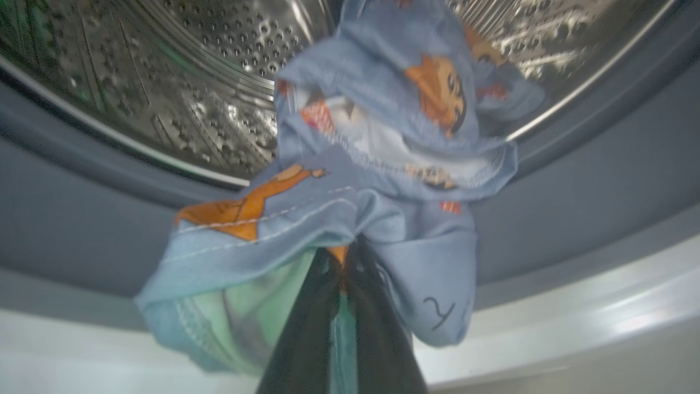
What's the camera depth reading for point column 89, row 200? Tell me briefly. About 4.2 in.
How far away does point column 494, row 366 sit from the point where this was shot? Tell me briefly. 6.0 in or so.
Given point column 174, row 172 and point column 149, row 212, return the one farther from the camera. Tell me briefly. That would be point column 174, row 172.
